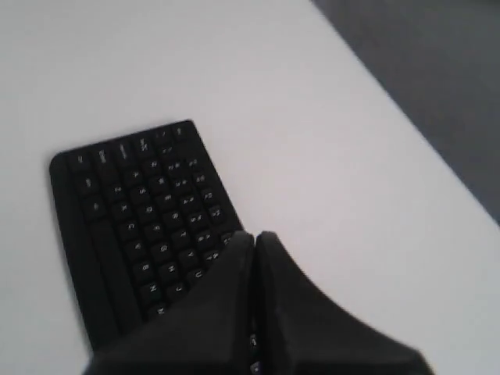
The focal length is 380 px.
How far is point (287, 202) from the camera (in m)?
0.407
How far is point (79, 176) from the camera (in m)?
0.348
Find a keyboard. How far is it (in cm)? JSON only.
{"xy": [148, 219], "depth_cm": 34.1}
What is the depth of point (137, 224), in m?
0.339
